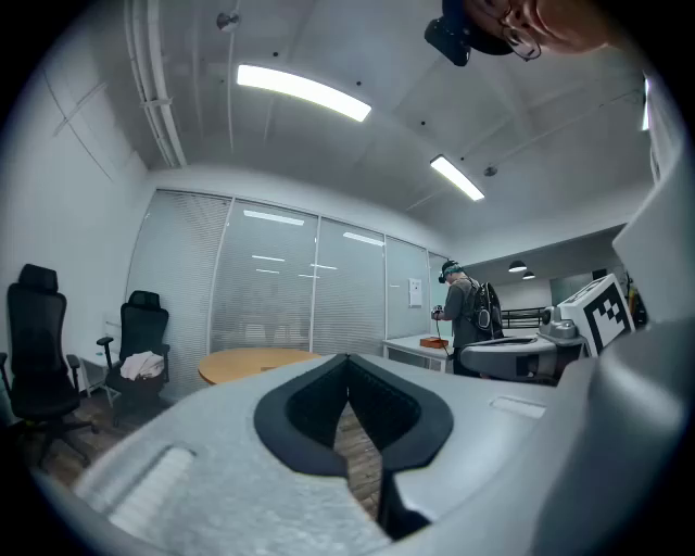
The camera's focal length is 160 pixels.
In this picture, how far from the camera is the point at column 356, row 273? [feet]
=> 7.4 feet
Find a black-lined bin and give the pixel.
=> not in the image
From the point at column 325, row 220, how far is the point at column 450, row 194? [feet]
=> 9.9 feet
